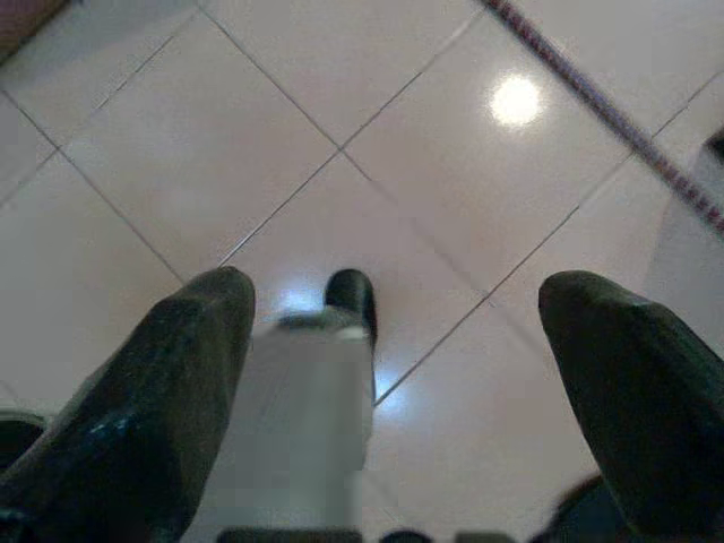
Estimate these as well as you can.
**Question:** closer one? the surface at x=643, y=115 / the surface at x=157, y=514
Format: JSON
**Answer:** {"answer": "surface at x=157, y=514"}

**Question:** Please compute the straight-line distance between the surface at x=430, y=259 and the surface at x=277, y=57. (Unit: centimeters) Format: JSON
**Answer:** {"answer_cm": 35.9}

**Question:** From where this photo was taken, how far away is the surface at x=42, y=121 in centimeters? Format: JSON
**Answer:** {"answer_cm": 64.5}

**Question:** So how far away from us is the surface at x=430, y=259 in this picture in centimeters? Format: JSON
**Answer:** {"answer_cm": 63.0}

**Question:** Quick one: depth of the surface at x=277, y=57 in centimeters? Format: JSON
**Answer:** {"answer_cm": 63.8}

**Question:** Quick one: depth of the surface at x=192, y=96 in centimeters? Format: JSON
**Answer:** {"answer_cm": 64.1}

**Question:** Estimate depth: the surface at x=292, y=157. (Unit: centimeters) Format: JSON
**Answer:** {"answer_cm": 63.7}

